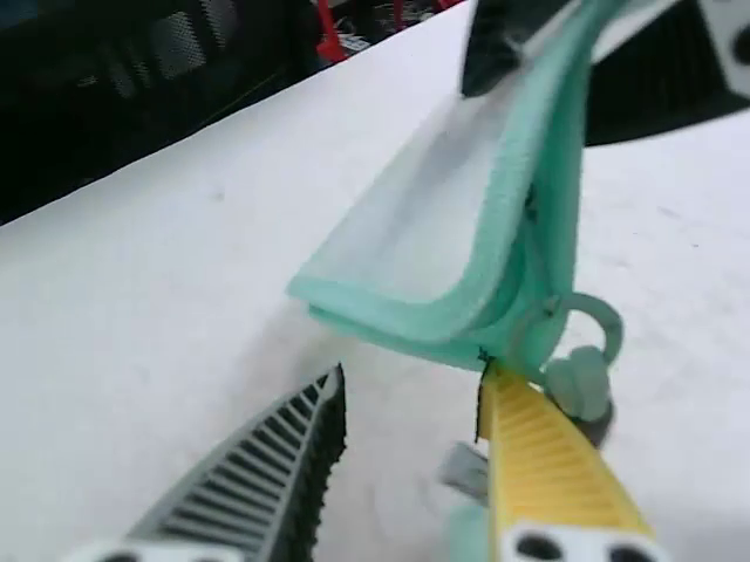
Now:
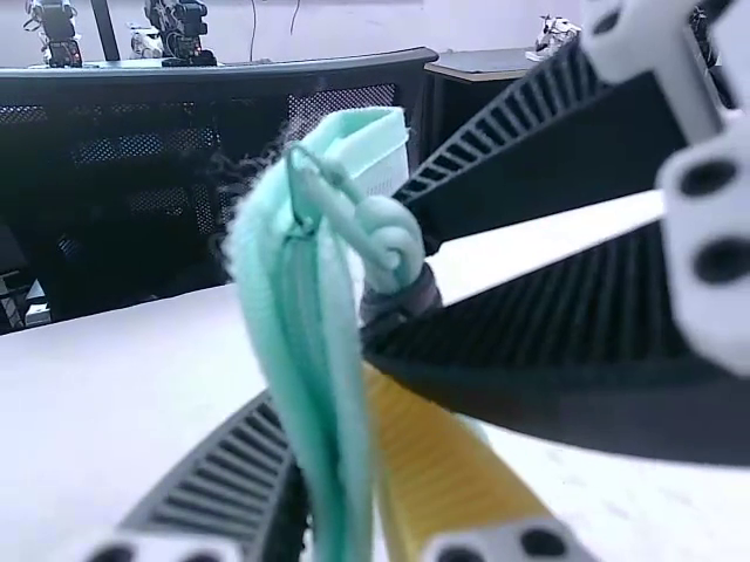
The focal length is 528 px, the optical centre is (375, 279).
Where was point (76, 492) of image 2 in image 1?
[75, 347]
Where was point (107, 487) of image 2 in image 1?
[101, 337]
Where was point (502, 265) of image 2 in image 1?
[443, 50]
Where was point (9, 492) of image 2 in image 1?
[13, 359]
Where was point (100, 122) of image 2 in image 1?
out of view
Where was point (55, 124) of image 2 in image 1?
out of view
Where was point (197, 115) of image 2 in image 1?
out of view
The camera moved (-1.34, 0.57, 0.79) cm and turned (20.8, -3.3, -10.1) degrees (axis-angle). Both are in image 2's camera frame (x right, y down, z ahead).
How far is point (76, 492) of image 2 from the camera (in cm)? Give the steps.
In image 1: (75, 347)
Lens distortion: small
Corrected for the turn = (75, 347) rotated by (-20.8, 3.3, 10.1) degrees = (61, 496)
Parallax in x = 61 - 76 = -15 px
Pixels from centre = 61 - 375 = -314 px
Depth = (focal length · move right - pixels from centre · move ahead) / parallax = (528 · (-1.34) - (-314) · 0.79) / (-15) = (-707.52 - (-248.06)) / (-15) = -459.46 / (-15) = 30.6 cm
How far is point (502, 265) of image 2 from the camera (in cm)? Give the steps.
In image 1: (443, 50)
Lens distortion: small
Corrected for the turn = (443, 50) rotated by (-20.8, 3.3, 10.1) degrees = (488, 269)
Parallax in x = 488 - 502 = -14 px
Pixels from centre = 488 - 375 = 113 px
Depth = (focal length · move right - pixels from centre · move ahead) / parallax = (528 · (-1.34) - 113 · 0.79) / (-14) = (-707.52 - 89.27) / (-14) = -796.79 / (-14) = 56.9 cm
